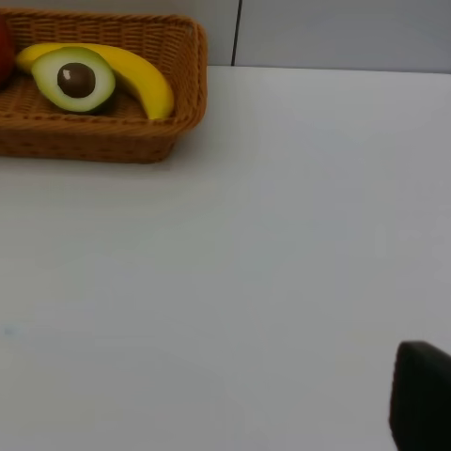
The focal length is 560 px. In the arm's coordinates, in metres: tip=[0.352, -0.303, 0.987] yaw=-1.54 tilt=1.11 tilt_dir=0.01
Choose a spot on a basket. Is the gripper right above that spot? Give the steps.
Basket: pixel (9, 122)
Going straight down, the gripper lands: below the picture
Error right in the picture ≈ -0.119 m
Error up in the picture ≈ 0.334 m
Picture right, in the arm's axes = (cos(yaw), sin(yaw)) = (cos(-1.54), sin(-1.54)) = (0.031, -1.000)
Picture up, in the arm's axes = (-sin(yaw), cos(yaw)) = (1.000, 0.031)
Move = error right × picture right + error up × picture up = -0.119 × (0.031, -1.000) + 0.334 × (1.000, 0.031) = (0.330, 0.129) m
New position = tip + move = (0.352, -0.303) + (0.330, 0.129) = (0.682, -0.174) m
Distance to move = √(0.330² + 0.129²) = 0.354 m
Lined up (within 0.02 m)? 0.354 ≥ 0.02, so no
